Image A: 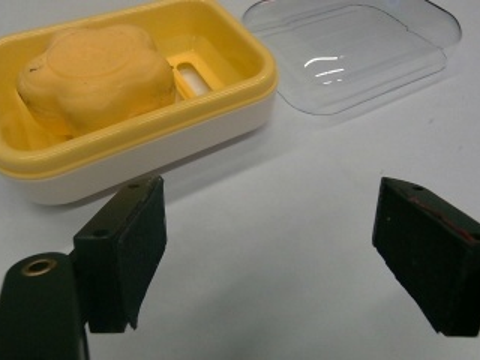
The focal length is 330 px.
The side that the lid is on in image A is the right.
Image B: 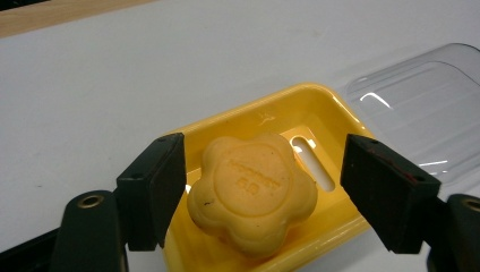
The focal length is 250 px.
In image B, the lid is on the right.
